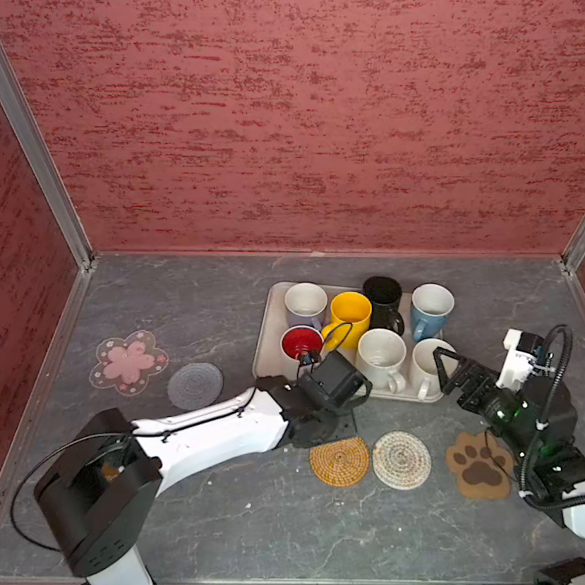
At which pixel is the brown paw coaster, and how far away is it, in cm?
(480, 466), 90.5 cm
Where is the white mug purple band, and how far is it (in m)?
(305, 303), 1.096 m
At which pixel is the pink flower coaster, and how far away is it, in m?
(125, 365), 1.049 m
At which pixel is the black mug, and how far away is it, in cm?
(383, 292), 103.8 cm
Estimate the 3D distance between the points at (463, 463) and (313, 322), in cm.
37.8
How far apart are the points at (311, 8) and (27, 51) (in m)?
0.507
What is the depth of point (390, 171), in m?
1.077
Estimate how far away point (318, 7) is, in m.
0.826
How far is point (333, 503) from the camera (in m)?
0.872
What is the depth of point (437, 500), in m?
0.874
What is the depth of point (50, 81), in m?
0.943
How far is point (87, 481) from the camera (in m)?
0.483
